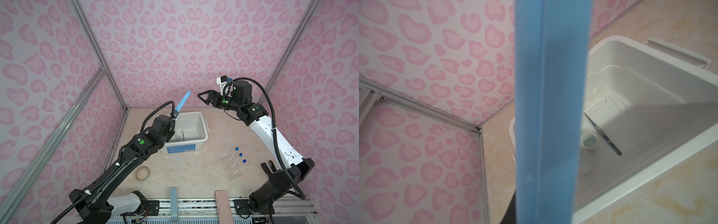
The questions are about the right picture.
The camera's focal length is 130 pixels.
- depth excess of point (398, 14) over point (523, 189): 28.1 centimetres
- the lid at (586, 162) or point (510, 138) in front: the lid at (586, 162)
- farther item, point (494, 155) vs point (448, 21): point (494, 155)
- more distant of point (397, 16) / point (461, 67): point (461, 67)
